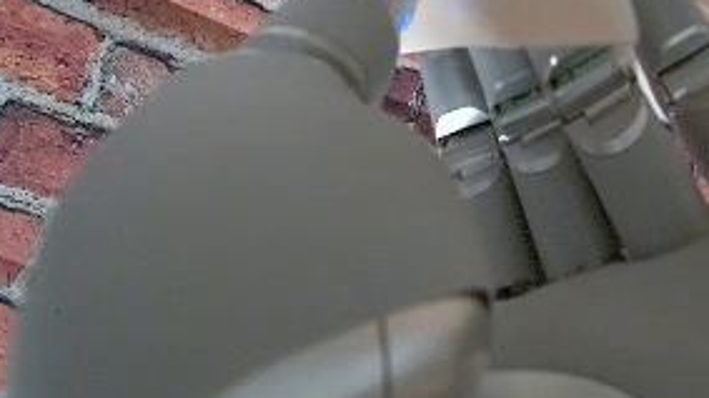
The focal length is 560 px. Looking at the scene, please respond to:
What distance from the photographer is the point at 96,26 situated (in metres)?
0.510

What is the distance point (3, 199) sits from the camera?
1.727 feet

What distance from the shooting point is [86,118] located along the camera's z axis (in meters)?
0.516

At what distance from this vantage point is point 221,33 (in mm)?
518

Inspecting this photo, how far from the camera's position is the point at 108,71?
0.511 m

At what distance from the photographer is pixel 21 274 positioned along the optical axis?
0.534 meters
